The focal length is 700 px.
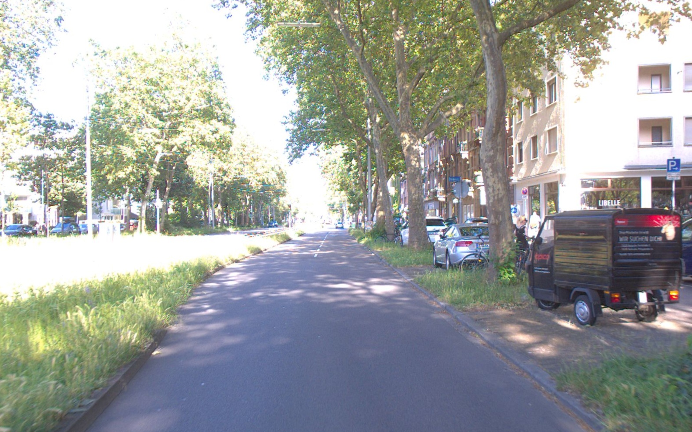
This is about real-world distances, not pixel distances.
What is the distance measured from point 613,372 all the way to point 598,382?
0.14 metres

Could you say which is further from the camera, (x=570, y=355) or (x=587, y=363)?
(x=570, y=355)

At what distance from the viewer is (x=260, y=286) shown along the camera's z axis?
16577 millimetres

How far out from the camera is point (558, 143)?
42.4m

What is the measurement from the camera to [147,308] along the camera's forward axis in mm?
9246

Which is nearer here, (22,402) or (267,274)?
(22,402)

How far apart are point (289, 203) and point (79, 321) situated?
62.0 metres

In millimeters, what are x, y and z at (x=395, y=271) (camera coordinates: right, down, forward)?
(1532, 1636, 21839)

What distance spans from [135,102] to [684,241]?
61460mm

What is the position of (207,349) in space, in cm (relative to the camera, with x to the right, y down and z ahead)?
(-162, 149, 828)

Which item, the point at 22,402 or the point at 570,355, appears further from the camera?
the point at 570,355

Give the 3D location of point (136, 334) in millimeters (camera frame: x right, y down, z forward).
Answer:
(-2230, 1198, 7518)

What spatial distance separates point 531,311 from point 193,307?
18.7 ft

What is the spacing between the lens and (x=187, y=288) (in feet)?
45.1

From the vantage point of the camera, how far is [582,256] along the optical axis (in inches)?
386

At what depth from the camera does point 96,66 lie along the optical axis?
6396 centimetres

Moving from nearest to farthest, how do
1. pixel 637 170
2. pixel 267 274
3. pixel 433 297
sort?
pixel 433 297 < pixel 267 274 < pixel 637 170

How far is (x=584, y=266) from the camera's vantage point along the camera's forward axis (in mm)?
9808

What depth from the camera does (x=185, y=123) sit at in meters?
69.4

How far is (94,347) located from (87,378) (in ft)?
2.23

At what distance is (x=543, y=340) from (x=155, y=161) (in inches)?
2599

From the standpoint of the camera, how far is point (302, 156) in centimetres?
6566

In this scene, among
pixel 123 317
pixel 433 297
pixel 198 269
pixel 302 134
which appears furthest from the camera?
pixel 302 134
